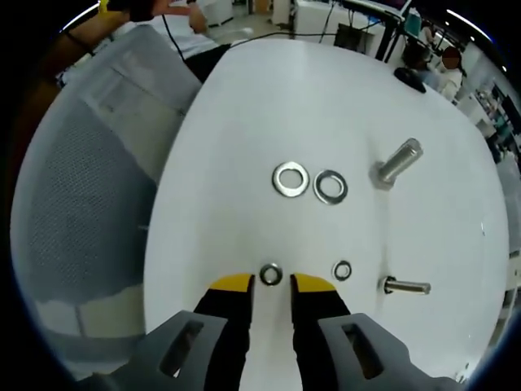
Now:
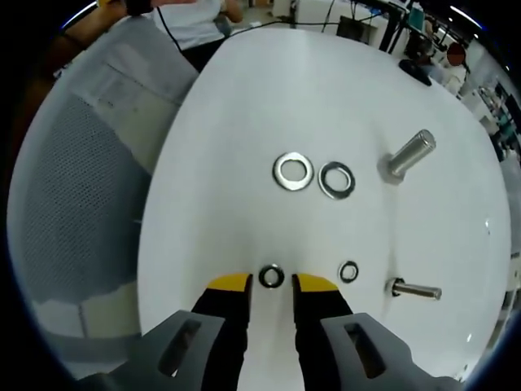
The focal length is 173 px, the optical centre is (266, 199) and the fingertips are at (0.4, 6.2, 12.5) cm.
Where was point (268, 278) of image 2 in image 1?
[267, 276]
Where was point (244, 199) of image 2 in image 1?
[246, 205]
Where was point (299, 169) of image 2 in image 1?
[296, 177]
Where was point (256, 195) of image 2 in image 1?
[256, 201]
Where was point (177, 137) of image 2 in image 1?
[182, 145]
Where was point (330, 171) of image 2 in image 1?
[324, 179]
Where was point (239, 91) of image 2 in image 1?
[241, 103]
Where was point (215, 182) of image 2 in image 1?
[218, 189]
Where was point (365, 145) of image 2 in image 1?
[358, 153]
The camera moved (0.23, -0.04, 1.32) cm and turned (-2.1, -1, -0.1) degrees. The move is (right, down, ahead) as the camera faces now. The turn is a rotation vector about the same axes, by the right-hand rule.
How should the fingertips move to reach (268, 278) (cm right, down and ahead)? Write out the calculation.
Match in image 1: (267, 276)
Lens distortion: small
Without the rotation = (267, 276) rotated by (2.1, 1, 0.1) degrees = (270, 269)
Disparity in y = 269 - 278 = -9 px, too small to triangulate
Estimated depth ≈ 12.1 cm
Right of the camera ≈ 0.1 cm
Down from the camera ≈ 6.0 cm
Offset = (right, down, depth) - fingertips = (0.1, 6.0, 12.1) - (0.4, 6.2, 12.5) = (-0.3, -0.2, -0.4) cm
Between the fingers? yes
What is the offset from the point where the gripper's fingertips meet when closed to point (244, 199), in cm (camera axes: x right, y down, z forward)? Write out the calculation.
Match in image 1: (246, 205)
Lens distortion: small
Without the rotation = (246, 205) rotated by (2.1, 1, 0.1) degrees = (249, 199)
Disparity in x = 249 - 244 = 5 px, too small to triangulate
Estimated depth ≈ 14.0 cm
Right of the camera = (x - centre x) × depth / focal length = (244 - 266) × 14.0 / 173 = -1.8 cm
Down from the camera = (y - centre y) × depth / focal length = (199 - 199) × 14.0 / 173 = 0.0 cm
Offset = (right, down, depth) - fingertips = (-1.8, 0.0, 14.0) - (0.4, 6.2, 12.5) = (-2.2, -6.2, 1.5) cm
Between the fingers? no
